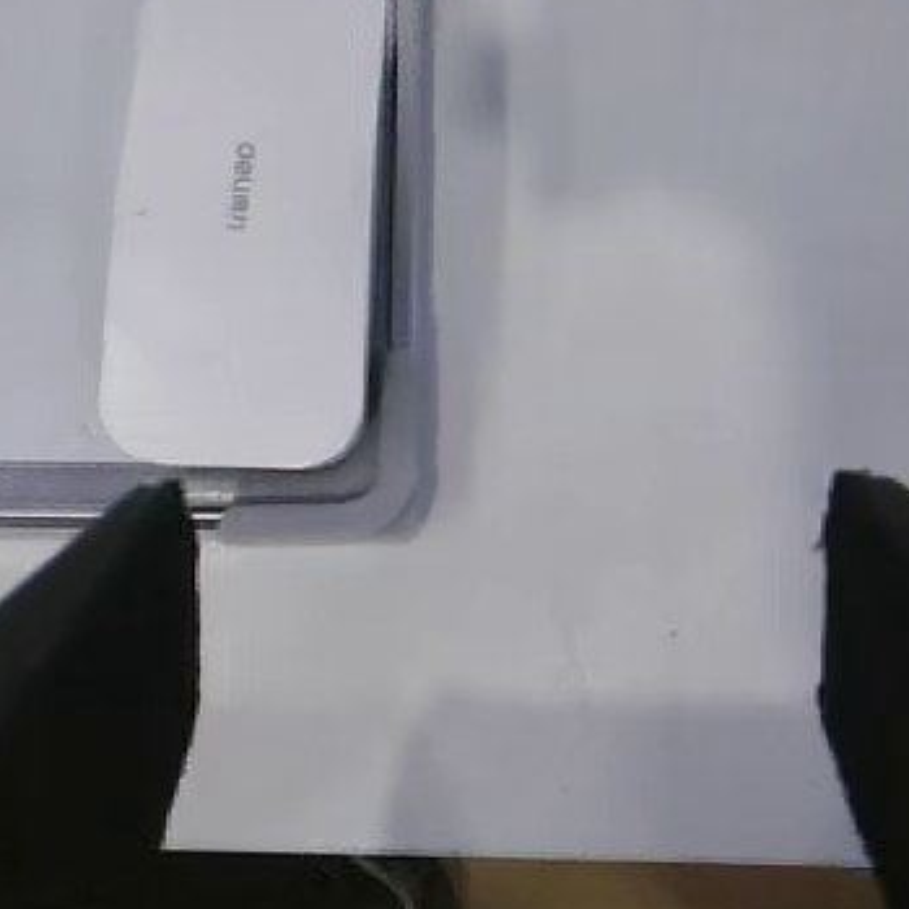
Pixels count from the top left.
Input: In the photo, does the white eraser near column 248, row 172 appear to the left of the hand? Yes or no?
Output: yes
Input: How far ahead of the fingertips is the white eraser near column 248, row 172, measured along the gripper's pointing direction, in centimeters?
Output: about 19.1 centimeters
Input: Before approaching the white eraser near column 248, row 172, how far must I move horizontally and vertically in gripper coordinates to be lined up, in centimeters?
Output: left 5.8 centimeters / down 2.7 centimeters
